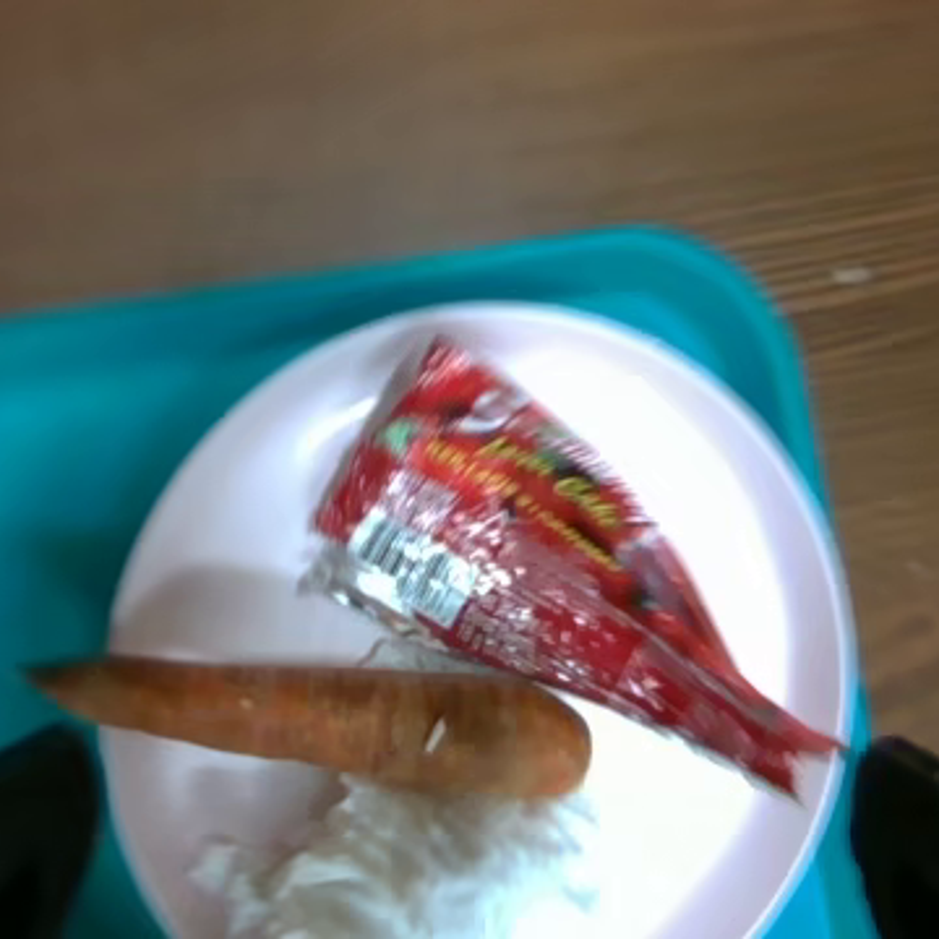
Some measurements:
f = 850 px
Question: With the least rotation, the arm should get the round pale plate at (x=702, y=843) off the edge of the image. Should the camera yaw right or left?
Answer: Left

Question: Which direction of camera yaw, right or left, would take the round pale plate at (x=702, y=843) farther from the middle of the image?
Answer: Left

